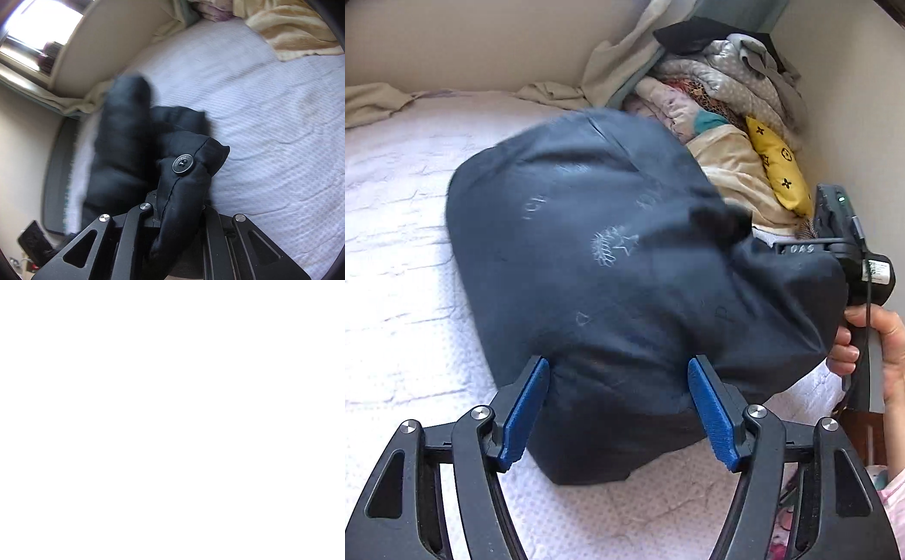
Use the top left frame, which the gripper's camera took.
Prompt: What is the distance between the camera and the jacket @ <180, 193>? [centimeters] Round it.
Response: 8 centimeters

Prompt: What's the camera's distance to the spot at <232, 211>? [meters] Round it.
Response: 0.14 meters

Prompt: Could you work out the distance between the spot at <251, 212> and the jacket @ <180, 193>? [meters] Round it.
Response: 0.11 meters

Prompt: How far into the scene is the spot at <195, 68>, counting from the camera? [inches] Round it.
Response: 11 inches

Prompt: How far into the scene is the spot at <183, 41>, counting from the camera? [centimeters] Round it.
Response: 39 centimeters

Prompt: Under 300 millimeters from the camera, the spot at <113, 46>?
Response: No

